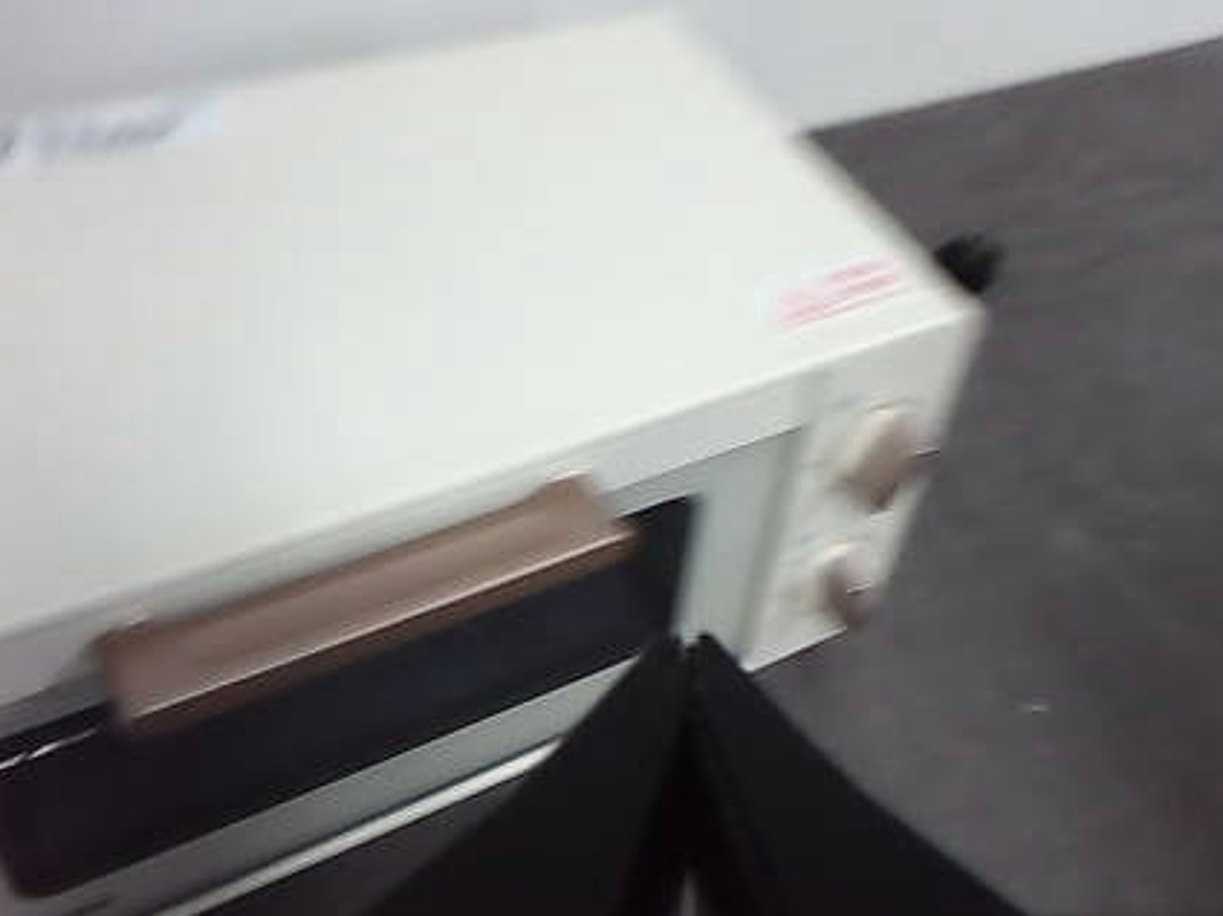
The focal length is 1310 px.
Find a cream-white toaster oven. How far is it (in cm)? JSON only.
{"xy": [241, 455], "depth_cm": 35.2}
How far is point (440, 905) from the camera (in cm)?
8.2
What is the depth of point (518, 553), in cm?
35.4
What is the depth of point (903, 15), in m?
0.836
